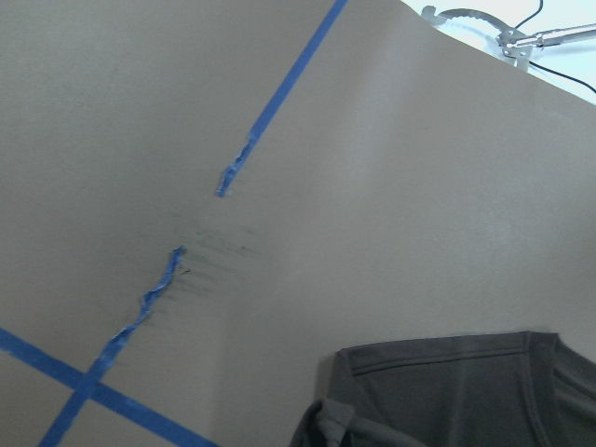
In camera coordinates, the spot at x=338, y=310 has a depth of 0.294 m.
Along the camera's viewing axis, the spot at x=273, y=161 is 0.333 m out.
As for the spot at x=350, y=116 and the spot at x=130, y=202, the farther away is the spot at x=350, y=116.
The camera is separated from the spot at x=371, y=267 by 0.310 m.
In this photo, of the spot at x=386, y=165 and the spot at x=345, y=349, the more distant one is the spot at x=386, y=165.
